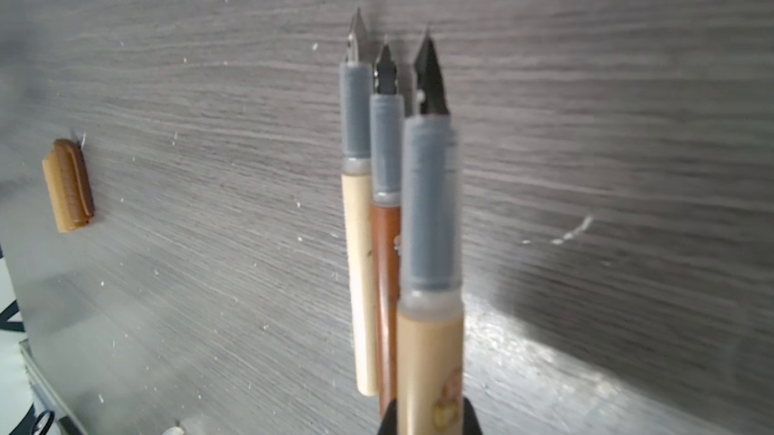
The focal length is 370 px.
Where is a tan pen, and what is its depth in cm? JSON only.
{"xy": [357, 73], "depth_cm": 12.0}
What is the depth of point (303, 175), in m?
0.15
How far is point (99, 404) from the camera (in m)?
0.43
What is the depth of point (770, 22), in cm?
7.1
